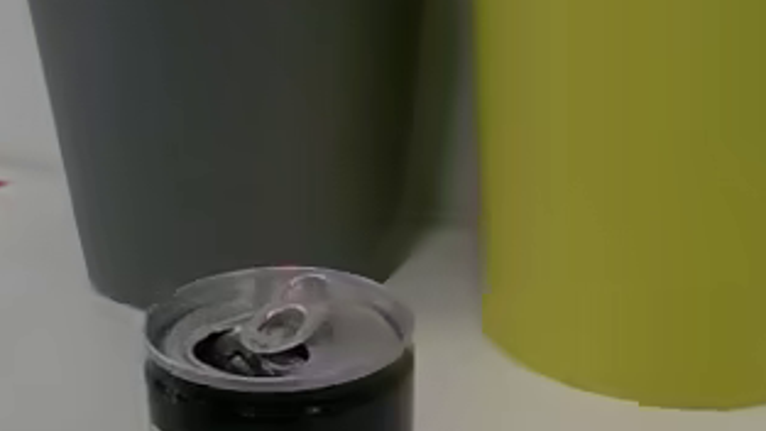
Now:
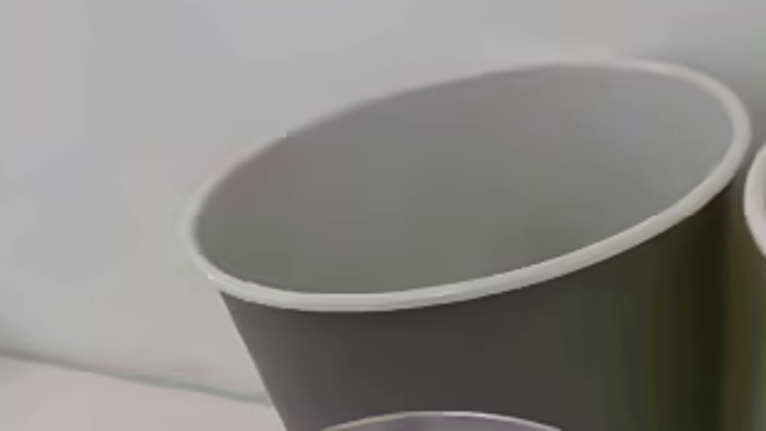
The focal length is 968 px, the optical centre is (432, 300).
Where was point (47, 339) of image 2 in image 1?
out of view
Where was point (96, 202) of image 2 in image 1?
out of view
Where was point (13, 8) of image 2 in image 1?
out of view
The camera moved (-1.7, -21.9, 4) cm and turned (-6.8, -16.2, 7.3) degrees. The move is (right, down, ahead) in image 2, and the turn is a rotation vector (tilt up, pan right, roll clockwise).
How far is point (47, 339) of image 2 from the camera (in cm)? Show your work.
In image 1: out of view, so can't triangulate
Estimated depth ≈ 75.4 cm
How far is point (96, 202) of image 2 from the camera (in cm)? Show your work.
In image 1: out of view, so can't triangulate
Estimated depth ≈ 63.8 cm
